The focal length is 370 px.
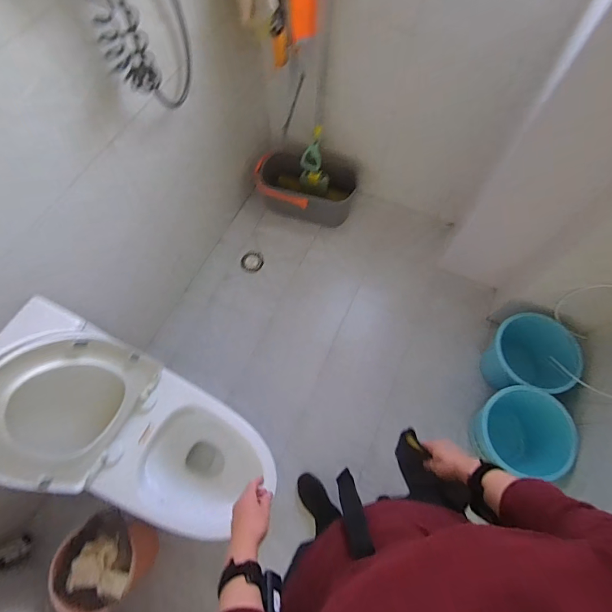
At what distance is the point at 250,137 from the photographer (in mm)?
1577

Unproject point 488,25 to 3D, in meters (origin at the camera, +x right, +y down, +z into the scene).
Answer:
(0.544, -0.838, 1.090)

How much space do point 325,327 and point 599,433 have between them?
97.7 centimetres

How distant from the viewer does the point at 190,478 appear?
1.088m

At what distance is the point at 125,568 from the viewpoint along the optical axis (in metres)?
0.996

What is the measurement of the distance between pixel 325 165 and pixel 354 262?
470 mm

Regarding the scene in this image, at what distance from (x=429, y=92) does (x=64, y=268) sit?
1.358m

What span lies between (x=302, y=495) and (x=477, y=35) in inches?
62.40

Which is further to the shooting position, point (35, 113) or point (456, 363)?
point (456, 363)

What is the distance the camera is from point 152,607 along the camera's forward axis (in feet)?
3.466

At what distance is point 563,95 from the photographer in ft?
3.452

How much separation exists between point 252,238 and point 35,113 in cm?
96.2

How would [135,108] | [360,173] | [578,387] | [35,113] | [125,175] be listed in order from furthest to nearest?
[360,173] > [578,387] > [125,175] > [135,108] > [35,113]

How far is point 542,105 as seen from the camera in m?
1.106

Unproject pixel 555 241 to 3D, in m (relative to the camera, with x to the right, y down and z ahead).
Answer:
(0.870, -0.224, 1.274)

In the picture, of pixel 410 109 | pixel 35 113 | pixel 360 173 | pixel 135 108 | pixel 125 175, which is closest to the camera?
pixel 35 113

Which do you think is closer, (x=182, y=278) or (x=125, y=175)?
(x=125, y=175)

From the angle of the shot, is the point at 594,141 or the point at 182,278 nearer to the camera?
the point at 594,141

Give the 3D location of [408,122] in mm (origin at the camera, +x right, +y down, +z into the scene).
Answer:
(404, -722, 1438)

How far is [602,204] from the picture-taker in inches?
43.61

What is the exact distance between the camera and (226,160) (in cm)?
152.7

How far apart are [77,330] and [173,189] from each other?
0.718 meters

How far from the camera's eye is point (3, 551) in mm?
1094
